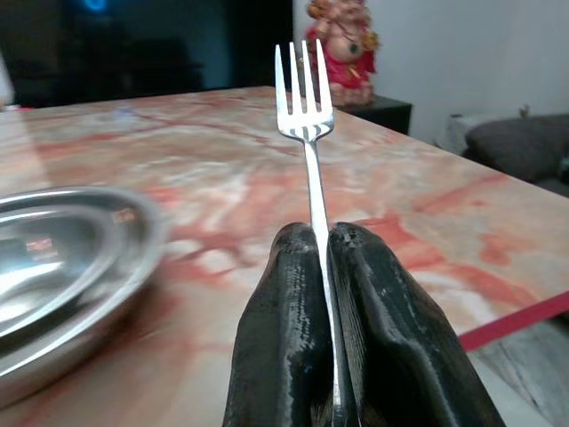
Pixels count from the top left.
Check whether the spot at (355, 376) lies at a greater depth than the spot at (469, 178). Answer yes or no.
no
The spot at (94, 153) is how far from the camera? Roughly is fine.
50 cm
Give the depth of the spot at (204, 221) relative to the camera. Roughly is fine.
31 cm
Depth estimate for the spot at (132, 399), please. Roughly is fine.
16 cm
